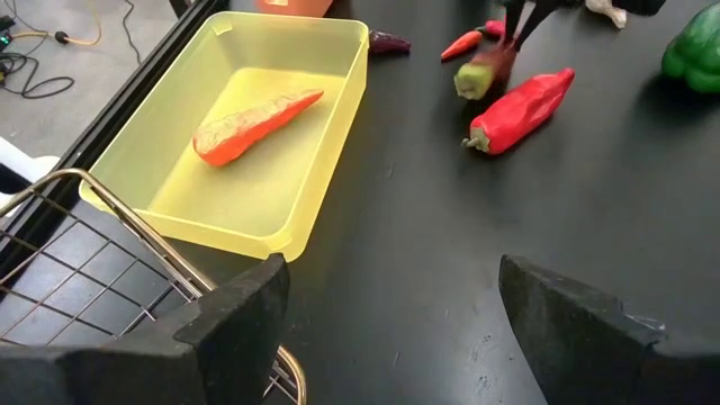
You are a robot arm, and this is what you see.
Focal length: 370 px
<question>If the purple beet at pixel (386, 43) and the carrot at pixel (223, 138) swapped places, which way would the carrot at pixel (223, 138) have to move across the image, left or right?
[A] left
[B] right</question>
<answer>[B]</answer>
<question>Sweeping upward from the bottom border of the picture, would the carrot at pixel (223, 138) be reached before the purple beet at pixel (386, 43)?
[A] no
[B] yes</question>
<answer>[B]</answer>
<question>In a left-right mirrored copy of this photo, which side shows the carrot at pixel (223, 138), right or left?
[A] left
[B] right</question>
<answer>[B]</answer>
